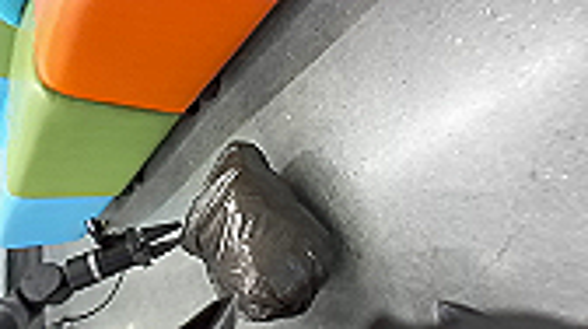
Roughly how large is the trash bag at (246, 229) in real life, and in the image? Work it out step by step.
True span ≈ 28.9 cm
Opposite edges: (207, 181), (310, 305)
Span in pixels = √((310 − 207)² + (305 − 181)²) = 161 px
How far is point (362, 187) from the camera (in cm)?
62.4
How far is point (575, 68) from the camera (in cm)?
41.9
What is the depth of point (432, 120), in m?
0.543
